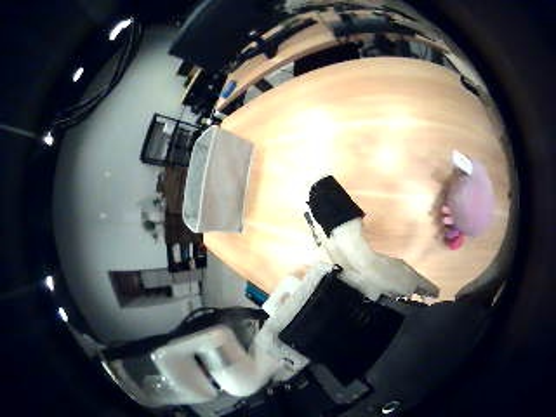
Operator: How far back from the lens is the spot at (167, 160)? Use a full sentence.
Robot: In this image, the depth of the spot at (167, 160) is roughly 69.3 inches.
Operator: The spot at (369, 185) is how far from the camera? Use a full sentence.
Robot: The estimated depth of the spot at (369, 185) from the camera is 8.8 inches.
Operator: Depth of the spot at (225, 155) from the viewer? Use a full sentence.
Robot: The camera is separated from the spot at (225, 155) by 14.8 inches.
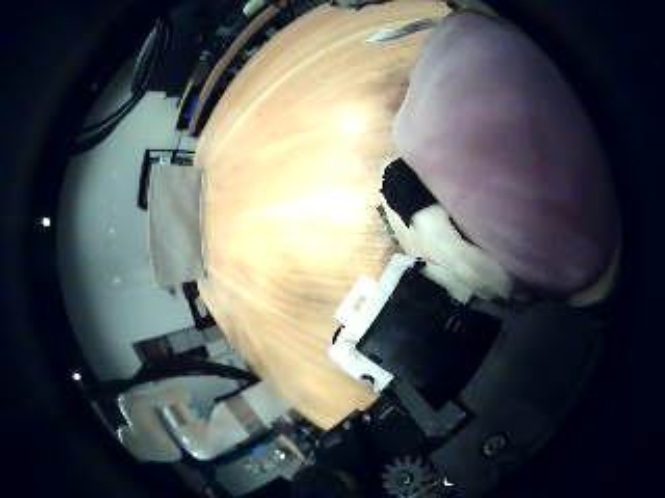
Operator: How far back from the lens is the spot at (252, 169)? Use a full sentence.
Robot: In this image, the depth of the spot at (252, 169) is roughly 6.3 inches.
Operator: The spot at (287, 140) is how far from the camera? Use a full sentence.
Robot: The estimated depth of the spot at (287, 140) from the camera is 4.7 inches.
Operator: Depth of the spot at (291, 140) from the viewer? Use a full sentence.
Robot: The camera is separated from the spot at (291, 140) by 4.6 inches.
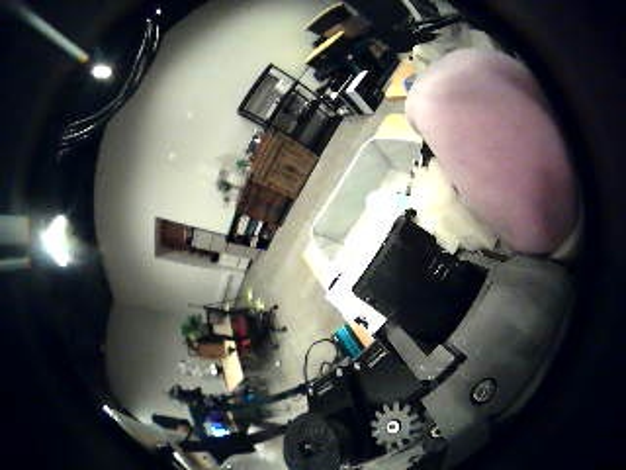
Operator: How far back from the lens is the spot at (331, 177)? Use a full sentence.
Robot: In this image, the depth of the spot at (331, 177) is roughly 75.7 inches.
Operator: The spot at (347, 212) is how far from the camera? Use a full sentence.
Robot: The estimated depth of the spot at (347, 212) from the camera is 18.5 inches.
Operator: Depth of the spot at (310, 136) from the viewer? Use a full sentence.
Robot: The camera is separated from the spot at (310, 136) by 92.1 inches.
